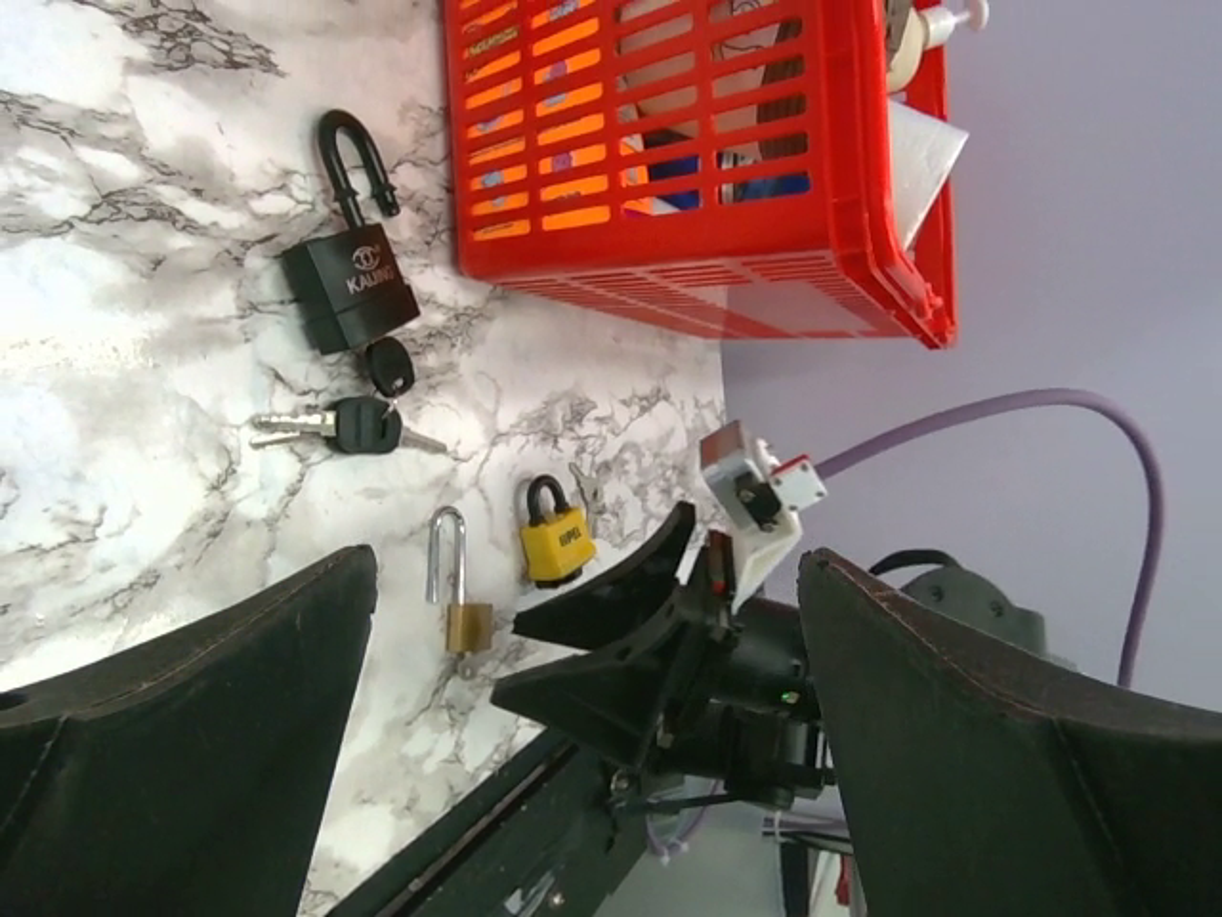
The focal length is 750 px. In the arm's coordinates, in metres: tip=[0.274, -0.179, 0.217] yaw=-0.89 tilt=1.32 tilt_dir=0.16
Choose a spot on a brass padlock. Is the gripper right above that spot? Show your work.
Brass padlock: pixel (468, 619)
Where the gripper would land: (42, 561)
Error right in the image ~ 0.210 m
Error up in the image ~ -0.031 m
Image right, in the arm's axes = (cos(yaw), sin(yaw)) = (cos(-0.89), sin(-0.89)) = (0.629, -0.777)
Image up, in the arm's axes = (-sin(yaw), cos(yaw)) = (0.777, 0.629)
Move = error right * image right + error up * image up = 0.210 * (0.629, -0.777) + (-0.031) * (0.777, 0.629) = (0.108, -0.183) m
New position = tip + move = (0.274, -0.179) + (0.108, -0.183) = (0.382, -0.362) m
Length of the move = sqrt(0.108**2 + (-0.183)**2) = 0.212 m
Lined up (within 0.02 m)? 0.212 >= 0.02, so no
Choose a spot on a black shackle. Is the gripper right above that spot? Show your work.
Black shackle: pixel (337, 119)
Where the gripper would land: (42, 561)
Error right in the image ~ 0.096 m
Error up in the image ~ 0.204 m
Image right, in the arm's axes = (cos(yaw), sin(yaw)) = (cos(-0.89), sin(-0.89)) = (0.629, -0.777)
Image up, in the arm's axes = (-sin(yaw), cos(yaw)) = (0.777, 0.629)
Move = error right * image right + error up * image up = 0.096 * (0.629, -0.777) + 0.204 * (0.777, 0.629) = (0.219, 0.054) m
New position = tip + move = (0.274, -0.179) + (0.219, 0.054) = (0.493, -0.125) m
Length of the move = sqrt(0.219**2 + 0.054**2) = 0.226 m
Lined up (within 0.02 m)? 0.226 >= 0.02, so no
